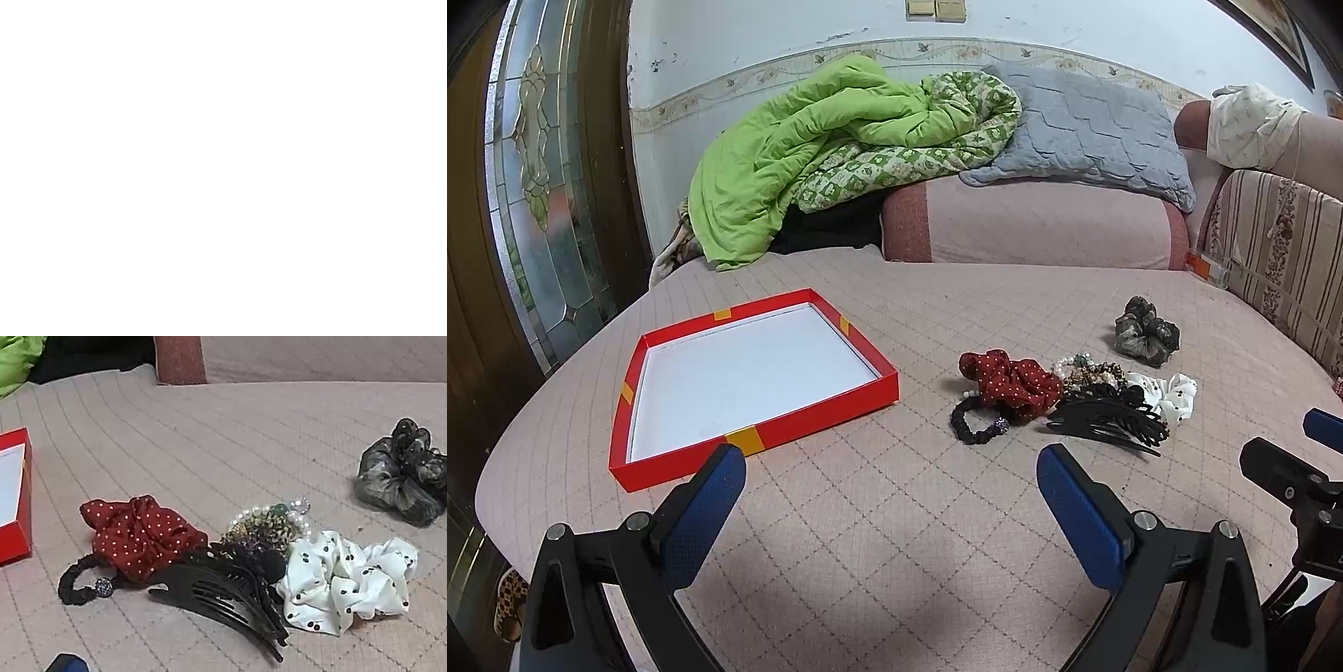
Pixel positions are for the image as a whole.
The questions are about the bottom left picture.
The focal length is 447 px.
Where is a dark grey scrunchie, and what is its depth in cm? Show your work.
Position in the image: (413, 478)
Opposite edges: (369, 446), (446, 508)
Apparent size = sqrt((446 - 369)**2 + (508 - 446)**2) = 99 px
Real size ~ 8.4 cm
Distance from the camera = focal length * real size / apparent size = 447 * 8.4 / 99 = 37.9 cm
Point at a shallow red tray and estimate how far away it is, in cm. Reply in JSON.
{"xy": [9, 536], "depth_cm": 30.8}
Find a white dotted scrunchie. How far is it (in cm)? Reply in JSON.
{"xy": [347, 584], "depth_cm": 24.8}
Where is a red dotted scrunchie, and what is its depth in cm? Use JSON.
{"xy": [143, 536], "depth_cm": 31.1}
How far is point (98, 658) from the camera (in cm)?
24.5
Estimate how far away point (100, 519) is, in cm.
31.1
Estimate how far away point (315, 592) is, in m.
0.257
